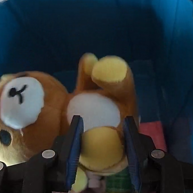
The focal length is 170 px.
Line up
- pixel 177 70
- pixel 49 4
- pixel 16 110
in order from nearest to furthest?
pixel 16 110 < pixel 177 70 < pixel 49 4

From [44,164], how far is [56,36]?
419mm

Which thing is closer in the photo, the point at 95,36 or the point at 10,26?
the point at 10,26

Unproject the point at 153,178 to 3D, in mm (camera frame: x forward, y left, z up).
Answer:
(68, -24, -37)

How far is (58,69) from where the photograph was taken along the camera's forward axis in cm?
54.8

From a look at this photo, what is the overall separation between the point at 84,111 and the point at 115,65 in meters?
0.05

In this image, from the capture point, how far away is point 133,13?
0.37 metres

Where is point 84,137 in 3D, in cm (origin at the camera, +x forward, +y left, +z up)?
(10.8, 0.8, -2.6)

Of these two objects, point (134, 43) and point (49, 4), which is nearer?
point (49, 4)

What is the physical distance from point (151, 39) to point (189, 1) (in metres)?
0.24

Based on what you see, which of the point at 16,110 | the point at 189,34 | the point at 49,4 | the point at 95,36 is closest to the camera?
the point at 16,110

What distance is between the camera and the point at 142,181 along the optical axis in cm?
6.7

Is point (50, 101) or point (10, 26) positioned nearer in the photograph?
point (50, 101)

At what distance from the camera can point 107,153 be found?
103mm

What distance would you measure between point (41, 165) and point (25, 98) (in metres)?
0.08

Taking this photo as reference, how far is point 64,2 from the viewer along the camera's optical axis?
35.0cm

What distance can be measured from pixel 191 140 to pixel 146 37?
29.8 cm

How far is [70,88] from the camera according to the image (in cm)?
51.4

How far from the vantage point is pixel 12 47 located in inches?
14.55

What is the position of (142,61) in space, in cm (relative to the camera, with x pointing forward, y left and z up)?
(49.5, -13.5, 10.0)

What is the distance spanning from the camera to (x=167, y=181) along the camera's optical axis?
0.06 metres

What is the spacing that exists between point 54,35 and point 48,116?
0.35 m

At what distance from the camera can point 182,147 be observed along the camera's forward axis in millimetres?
253
